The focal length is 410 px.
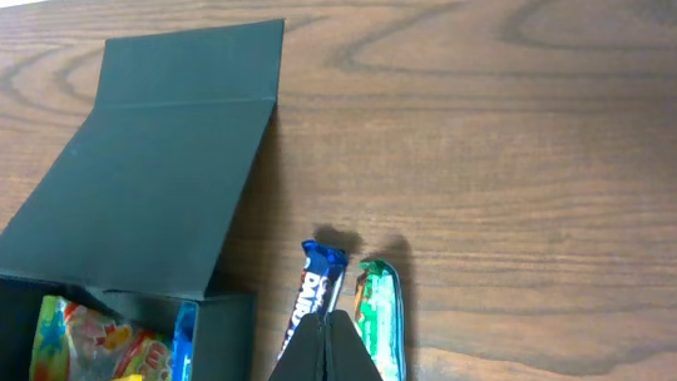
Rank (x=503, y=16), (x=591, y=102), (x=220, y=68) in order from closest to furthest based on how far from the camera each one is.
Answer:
(x=591, y=102) < (x=503, y=16) < (x=220, y=68)

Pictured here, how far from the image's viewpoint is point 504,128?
30.3 cm

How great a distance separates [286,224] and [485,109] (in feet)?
0.580

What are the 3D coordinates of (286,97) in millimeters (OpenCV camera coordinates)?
(-45, -81, 351)

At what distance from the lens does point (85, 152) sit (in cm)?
35.9

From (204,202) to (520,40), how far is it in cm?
26.5

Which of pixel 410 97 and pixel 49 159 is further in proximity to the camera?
pixel 49 159

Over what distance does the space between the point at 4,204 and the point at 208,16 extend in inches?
11.52

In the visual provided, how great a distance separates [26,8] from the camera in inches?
17.92

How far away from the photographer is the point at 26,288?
32.3 cm

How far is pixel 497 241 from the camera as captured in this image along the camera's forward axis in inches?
11.41

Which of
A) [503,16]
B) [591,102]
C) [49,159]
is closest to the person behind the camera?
[591,102]

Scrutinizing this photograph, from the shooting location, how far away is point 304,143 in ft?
1.111

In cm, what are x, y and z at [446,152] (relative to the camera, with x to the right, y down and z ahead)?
(8.1, -2.9, 31.0)

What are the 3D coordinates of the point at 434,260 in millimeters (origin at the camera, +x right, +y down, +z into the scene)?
(69, 50, 298)

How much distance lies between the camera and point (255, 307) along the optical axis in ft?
1.052

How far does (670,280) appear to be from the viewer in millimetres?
262

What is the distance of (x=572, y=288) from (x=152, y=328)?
0.324 metres

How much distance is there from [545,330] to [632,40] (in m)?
0.210

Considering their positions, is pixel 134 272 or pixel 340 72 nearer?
pixel 134 272

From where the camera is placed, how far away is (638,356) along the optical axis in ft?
0.846

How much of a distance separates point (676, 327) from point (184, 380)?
320mm

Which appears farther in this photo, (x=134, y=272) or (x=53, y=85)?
(x=53, y=85)
